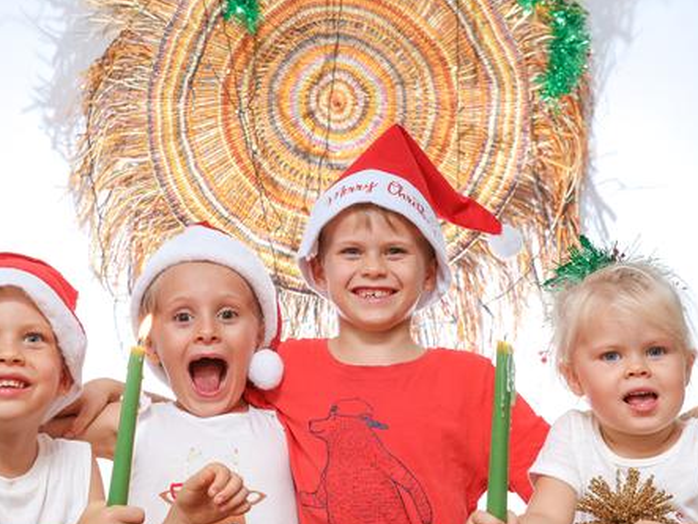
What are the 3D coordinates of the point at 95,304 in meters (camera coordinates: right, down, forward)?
(-0.55, 0.09, 2.41)

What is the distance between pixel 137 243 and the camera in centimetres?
233

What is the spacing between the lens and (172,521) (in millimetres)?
1163

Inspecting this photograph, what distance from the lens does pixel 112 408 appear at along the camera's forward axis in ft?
5.15

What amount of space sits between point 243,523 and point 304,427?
159 mm

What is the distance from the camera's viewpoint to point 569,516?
1.28 meters

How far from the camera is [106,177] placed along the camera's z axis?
2354mm

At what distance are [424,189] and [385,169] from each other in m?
0.07

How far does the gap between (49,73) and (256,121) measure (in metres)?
0.52

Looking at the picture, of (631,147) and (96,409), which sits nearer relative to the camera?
(96,409)

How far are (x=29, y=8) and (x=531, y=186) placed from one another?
1218 mm

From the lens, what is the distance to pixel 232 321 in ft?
5.18

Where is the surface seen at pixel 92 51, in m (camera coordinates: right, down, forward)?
(-0.58, -0.48, 2.49)

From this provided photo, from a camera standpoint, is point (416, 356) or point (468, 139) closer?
point (416, 356)

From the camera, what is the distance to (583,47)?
2.34m

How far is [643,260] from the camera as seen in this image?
148 centimetres

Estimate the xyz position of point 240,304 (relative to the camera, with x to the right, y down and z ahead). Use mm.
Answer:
(-155, 61, 1588)

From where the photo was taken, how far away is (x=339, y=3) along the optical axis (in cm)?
238

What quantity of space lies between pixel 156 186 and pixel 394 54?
1.89 feet

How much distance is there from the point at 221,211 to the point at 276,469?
885 mm

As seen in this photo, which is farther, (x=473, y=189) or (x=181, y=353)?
(x=473, y=189)
